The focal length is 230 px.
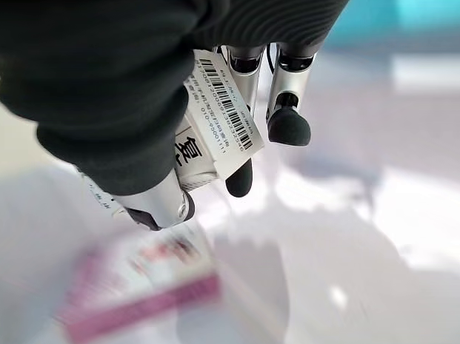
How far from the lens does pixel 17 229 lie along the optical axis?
184mm

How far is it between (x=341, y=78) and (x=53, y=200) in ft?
0.86

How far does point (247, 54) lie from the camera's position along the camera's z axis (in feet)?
0.29

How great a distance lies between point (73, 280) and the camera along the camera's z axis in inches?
6.99

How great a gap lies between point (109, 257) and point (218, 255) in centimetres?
8.5

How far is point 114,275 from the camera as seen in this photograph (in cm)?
16.0

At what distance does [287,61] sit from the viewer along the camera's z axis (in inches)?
3.48

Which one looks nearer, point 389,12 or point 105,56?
point 105,56

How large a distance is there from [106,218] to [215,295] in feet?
0.42

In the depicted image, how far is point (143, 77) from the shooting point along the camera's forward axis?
0.04m

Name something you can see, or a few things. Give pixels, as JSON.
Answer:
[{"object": "small white medicine box", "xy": [214, 118]}]

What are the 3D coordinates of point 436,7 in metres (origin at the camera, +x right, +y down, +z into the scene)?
(0.111, -0.089, 0.124)

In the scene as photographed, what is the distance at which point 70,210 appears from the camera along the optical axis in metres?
0.20

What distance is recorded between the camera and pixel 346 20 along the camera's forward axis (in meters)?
0.17

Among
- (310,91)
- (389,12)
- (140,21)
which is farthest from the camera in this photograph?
(310,91)

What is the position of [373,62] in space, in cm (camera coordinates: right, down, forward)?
(10.0, -7.7, 16.2)

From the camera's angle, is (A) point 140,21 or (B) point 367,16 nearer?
(A) point 140,21
